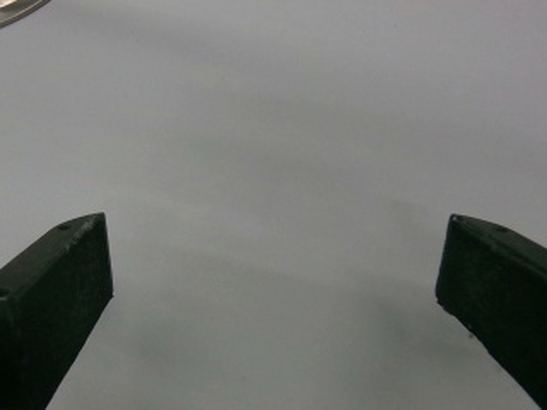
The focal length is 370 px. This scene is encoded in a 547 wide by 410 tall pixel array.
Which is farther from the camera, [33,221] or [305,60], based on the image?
[305,60]

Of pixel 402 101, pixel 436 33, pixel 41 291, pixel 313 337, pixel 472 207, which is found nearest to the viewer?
pixel 41 291

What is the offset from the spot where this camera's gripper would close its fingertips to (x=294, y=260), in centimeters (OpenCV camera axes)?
(0.8, 1.1, 0.5)

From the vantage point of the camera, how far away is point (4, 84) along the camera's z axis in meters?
0.143

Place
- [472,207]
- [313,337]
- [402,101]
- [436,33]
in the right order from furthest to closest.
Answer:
1. [436,33]
2. [402,101]
3. [472,207]
4. [313,337]

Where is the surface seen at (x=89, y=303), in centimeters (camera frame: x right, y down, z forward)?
(-3.9, 2.1, 7.5)

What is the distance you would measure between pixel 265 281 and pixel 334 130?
6.5 cm

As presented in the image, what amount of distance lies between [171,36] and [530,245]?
0.504 ft

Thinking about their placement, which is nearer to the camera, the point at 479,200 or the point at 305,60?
the point at 479,200

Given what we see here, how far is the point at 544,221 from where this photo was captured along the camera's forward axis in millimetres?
133

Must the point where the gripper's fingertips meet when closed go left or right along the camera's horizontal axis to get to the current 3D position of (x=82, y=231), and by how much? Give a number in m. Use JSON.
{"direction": "left", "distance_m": 0.037}

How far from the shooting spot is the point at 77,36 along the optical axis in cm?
15.9

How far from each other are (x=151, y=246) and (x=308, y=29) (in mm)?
121

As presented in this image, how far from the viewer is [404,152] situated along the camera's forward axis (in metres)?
0.142

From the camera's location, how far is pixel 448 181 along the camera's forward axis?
0.450 feet

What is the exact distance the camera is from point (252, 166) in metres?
0.134

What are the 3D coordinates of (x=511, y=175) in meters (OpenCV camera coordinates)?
(0.085, -0.011, 0.141)

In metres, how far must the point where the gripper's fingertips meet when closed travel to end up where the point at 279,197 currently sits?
0.018

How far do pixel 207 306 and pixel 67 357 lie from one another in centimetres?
4.6

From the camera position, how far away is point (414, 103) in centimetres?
15.4

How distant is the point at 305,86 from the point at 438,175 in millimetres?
62

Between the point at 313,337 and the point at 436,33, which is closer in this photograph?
the point at 313,337

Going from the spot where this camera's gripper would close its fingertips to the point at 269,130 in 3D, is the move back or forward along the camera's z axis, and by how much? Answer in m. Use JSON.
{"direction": "forward", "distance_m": 0.029}

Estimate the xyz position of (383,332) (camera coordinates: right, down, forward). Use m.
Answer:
(0.032, 0.037, 0.110)

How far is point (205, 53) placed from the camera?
159 mm

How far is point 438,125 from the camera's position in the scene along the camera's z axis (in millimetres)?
150

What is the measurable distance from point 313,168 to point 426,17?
105mm
